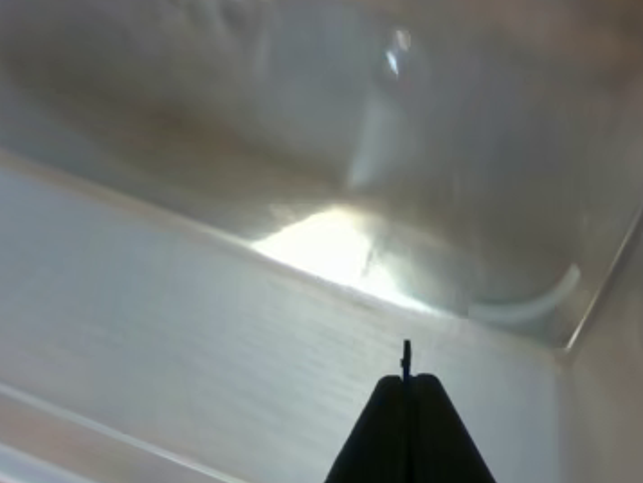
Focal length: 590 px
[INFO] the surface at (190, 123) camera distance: 0.202 metres
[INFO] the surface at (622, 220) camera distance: 0.168 metres
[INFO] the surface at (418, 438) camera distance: 0.073 metres
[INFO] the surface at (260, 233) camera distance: 0.210 metres
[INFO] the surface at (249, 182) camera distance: 0.204 metres
